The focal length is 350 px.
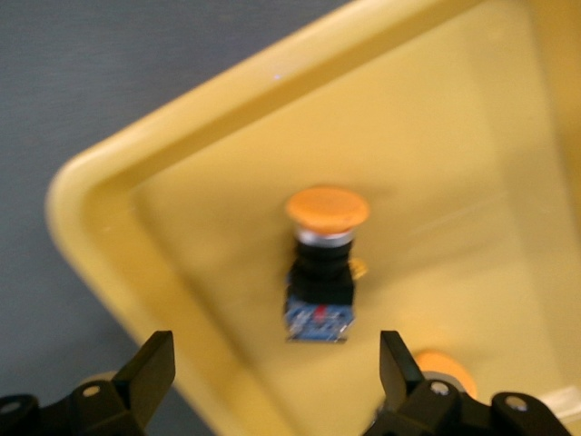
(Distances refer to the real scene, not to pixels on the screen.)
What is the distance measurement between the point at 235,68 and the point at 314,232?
7.8 centimetres

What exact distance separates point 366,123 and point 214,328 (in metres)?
0.150

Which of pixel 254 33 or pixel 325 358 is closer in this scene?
pixel 254 33

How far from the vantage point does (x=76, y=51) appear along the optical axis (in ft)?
0.537

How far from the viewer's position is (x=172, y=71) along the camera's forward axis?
167 mm

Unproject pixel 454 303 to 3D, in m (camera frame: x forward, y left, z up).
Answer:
(0.214, -0.099, -0.052)

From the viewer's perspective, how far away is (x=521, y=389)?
9.48 inches

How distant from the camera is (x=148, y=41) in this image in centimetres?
16.2

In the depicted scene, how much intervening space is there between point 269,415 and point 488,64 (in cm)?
24.5

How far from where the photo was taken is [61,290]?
0.700 feet

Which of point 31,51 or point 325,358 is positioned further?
point 325,358

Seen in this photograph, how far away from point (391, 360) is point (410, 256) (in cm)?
8.6

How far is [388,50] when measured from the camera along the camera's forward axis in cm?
16.2

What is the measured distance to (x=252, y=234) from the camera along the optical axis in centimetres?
19.7

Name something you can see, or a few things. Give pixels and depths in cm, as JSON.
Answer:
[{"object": "orange-capped button", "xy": [324, 263], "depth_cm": 16.9}]

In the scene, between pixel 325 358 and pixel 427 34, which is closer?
pixel 427 34

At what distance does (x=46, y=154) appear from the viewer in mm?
182

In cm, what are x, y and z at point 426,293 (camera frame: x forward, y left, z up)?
(21.1, -8.0, -4.5)
